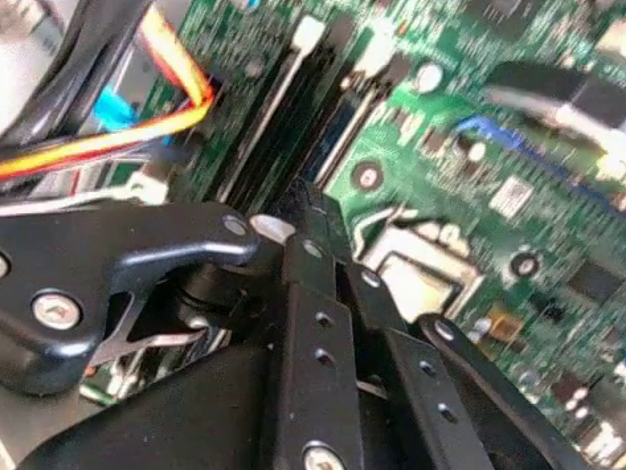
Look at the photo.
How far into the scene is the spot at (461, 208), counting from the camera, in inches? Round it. 8 in
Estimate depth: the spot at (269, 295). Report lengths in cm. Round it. 11 cm
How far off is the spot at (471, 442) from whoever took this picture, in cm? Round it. 8 cm
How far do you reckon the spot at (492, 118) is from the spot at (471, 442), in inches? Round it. 5 in
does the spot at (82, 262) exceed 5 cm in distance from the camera Yes
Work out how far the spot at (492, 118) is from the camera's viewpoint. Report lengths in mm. 174 mm
